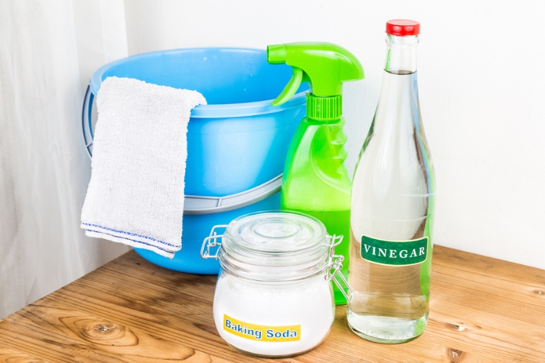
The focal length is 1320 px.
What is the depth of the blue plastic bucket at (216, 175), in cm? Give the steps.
Edges: (81, 113), (305, 113)
True span ≈ 21.1 cm
Span in the image = 305 − 81 = 224 px
Depth = focal length × true span / span in the image = 1320 × 21.1 / 224 = 124.3 cm
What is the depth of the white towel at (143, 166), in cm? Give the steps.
Edges: (153, 84), (126, 245)
True span ≈ 15.1 cm
Span in the image = √((153 − 126)² + (245 − 84)²) = 163 px
Depth = focal length × true span / span in the image = 1320 × 15.1 / 163 = 122.3 cm
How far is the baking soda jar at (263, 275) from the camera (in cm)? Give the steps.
Edges: (273, 210), (273, 357)
True span ≈ 12.7 cm
Span in the image = 357 − 210 = 147 px
Depth = focal length × true span / span in the image = 1320 × 12.7 / 147 = 114.0 cm
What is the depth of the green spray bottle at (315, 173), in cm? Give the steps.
Edges: (341, 46), (341, 276)
True span ≈ 21.1 cm
Span in the image = 276 − 46 = 230 px
Depth = focal length × true span / span in the image = 1320 × 21.1 / 230 = 121.1 cm
